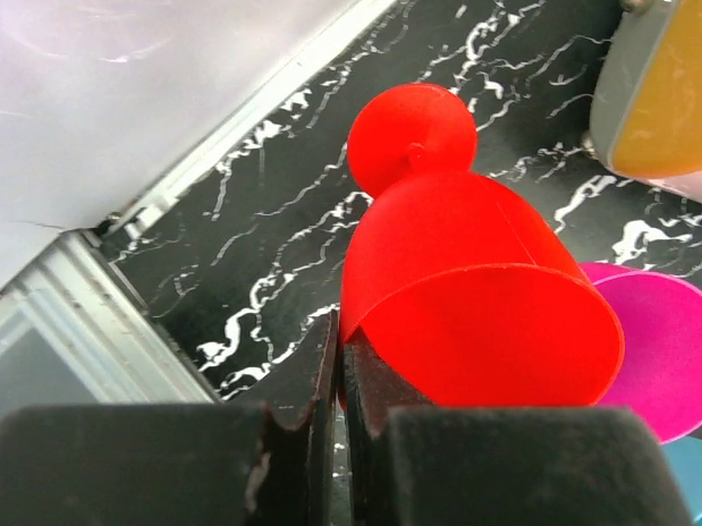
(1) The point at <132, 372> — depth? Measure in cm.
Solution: 40.1 cm
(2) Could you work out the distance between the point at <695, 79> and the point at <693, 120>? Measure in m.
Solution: 0.023 m
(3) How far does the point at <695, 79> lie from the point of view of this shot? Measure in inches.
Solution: 7.8 in
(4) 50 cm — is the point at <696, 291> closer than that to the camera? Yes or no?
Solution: Yes
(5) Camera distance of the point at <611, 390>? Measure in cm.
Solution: 23.5 cm
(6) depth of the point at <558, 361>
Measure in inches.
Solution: 5.9 in
